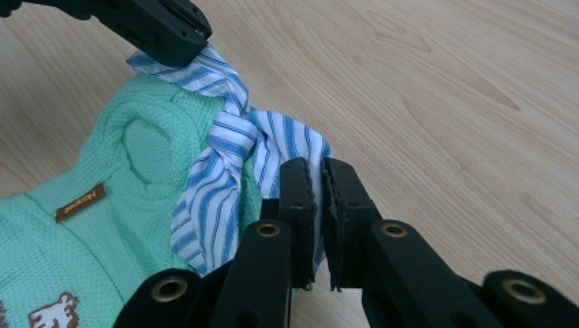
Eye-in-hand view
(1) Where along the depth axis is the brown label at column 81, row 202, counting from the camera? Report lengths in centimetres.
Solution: 18.0
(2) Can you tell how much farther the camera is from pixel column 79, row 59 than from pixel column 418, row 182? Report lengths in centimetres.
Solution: 5.3
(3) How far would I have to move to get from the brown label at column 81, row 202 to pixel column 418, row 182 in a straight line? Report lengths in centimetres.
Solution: 20.5
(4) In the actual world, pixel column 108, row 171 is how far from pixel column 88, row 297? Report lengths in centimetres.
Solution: 7.0
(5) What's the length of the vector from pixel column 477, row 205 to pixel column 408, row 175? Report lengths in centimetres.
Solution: 4.1
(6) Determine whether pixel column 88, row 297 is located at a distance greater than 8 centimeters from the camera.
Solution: Yes.
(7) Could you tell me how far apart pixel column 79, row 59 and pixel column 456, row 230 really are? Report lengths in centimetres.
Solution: 29.3
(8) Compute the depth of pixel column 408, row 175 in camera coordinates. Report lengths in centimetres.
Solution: 18.1
